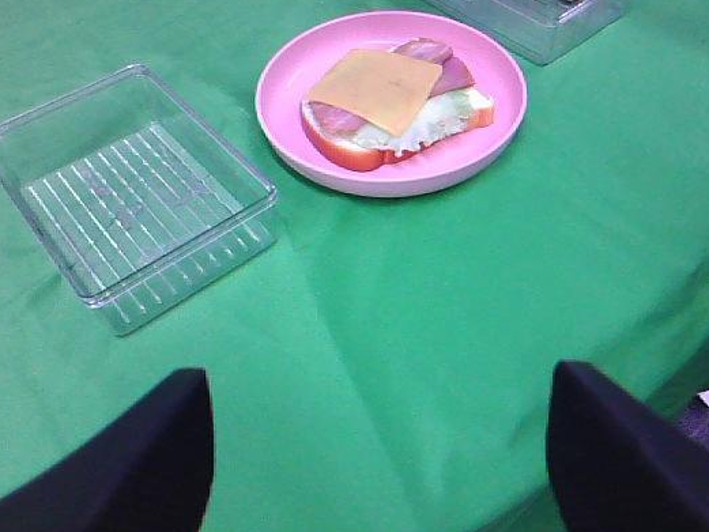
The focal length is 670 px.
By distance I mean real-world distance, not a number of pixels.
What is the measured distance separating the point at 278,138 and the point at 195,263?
0.441ft

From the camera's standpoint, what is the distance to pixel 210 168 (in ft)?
1.66

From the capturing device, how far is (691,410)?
1.10 metres

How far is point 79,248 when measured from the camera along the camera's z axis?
47.3 centimetres

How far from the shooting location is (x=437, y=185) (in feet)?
1.54

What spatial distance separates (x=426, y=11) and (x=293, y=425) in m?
0.43

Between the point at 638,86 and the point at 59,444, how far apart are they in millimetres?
499

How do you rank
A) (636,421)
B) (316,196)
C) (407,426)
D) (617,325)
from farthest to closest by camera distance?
(316,196)
(617,325)
(407,426)
(636,421)

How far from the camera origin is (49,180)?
517 mm

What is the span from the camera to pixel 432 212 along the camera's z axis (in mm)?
476

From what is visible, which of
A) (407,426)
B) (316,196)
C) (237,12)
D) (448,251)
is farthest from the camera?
(237,12)

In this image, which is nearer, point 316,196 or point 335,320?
point 335,320

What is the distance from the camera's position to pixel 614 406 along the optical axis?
0.324 feet

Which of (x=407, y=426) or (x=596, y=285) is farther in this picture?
(x=596, y=285)

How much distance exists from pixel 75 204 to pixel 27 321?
0.10m

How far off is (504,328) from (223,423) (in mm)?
176

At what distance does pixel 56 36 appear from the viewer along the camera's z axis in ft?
2.09

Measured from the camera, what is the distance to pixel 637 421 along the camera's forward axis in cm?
9.4

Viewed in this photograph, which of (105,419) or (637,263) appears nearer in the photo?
(105,419)

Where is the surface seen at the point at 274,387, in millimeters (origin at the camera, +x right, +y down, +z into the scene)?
(-47, 71, 400)

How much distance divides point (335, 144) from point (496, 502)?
26.7 cm

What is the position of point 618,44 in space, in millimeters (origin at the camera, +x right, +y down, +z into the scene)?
(235, -197, 586)

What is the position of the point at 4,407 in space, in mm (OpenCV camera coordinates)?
(-201, 81, 402)
